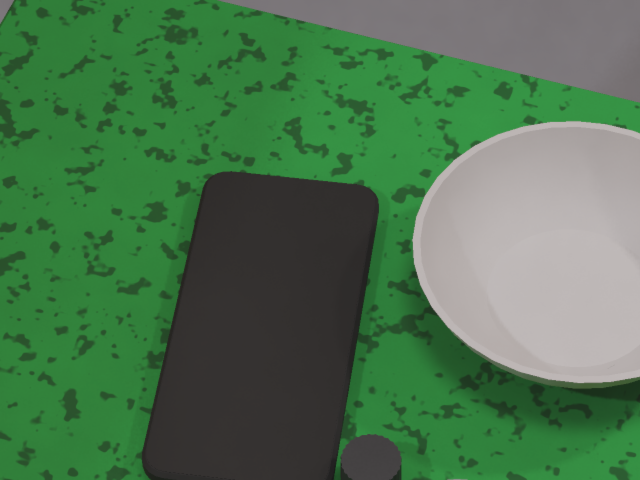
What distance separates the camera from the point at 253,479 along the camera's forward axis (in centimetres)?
90.2

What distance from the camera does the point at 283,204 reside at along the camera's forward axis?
98.6 cm

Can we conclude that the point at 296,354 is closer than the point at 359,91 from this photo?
Yes

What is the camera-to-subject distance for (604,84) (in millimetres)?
2132

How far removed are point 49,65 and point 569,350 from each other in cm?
27.1

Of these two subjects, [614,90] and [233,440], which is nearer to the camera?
[233,440]

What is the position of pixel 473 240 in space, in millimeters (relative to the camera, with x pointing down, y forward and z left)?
(0, 967, -63)

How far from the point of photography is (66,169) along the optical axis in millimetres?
1010

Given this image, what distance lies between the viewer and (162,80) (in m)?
1.041

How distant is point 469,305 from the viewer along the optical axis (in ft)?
3.115

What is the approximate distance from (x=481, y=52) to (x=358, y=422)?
1261 millimetres

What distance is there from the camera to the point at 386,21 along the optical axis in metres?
2.184

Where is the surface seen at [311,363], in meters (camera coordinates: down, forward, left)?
(0.049, 0.935, 0.003)

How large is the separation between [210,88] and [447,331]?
0.543 feet

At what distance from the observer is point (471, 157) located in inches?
37.91

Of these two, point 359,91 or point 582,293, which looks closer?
point 582,293

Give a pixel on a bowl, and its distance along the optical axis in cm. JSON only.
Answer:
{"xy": [540, 252], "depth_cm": 97.3}

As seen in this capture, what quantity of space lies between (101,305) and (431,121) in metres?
0.168
